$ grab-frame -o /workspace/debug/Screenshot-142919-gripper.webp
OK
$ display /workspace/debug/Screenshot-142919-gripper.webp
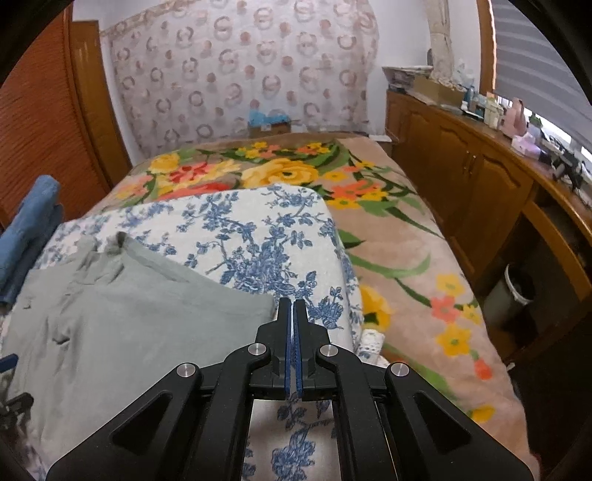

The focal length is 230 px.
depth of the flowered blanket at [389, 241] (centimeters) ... 58.1
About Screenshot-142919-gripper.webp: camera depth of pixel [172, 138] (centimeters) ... 172.9
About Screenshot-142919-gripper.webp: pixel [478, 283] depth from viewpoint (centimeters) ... 84.5
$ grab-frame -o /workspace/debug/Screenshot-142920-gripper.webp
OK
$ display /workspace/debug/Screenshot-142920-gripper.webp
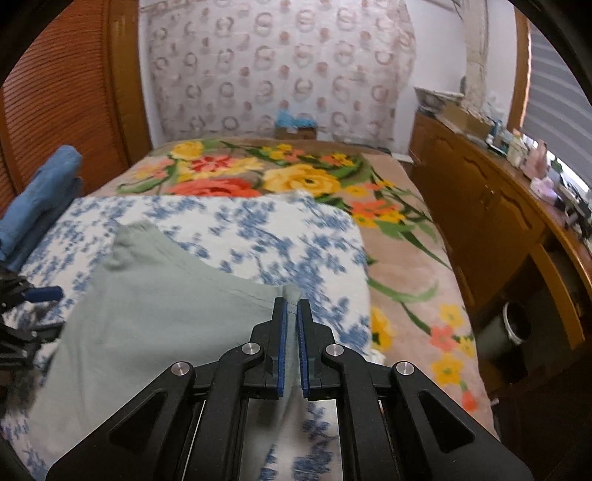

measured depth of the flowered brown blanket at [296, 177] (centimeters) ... 90.7
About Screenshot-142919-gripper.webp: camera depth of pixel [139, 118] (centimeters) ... 152.9
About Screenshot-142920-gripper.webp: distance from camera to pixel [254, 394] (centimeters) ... 6.5
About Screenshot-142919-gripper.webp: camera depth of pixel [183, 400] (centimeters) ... 5.1
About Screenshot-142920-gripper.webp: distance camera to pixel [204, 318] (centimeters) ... 16.3
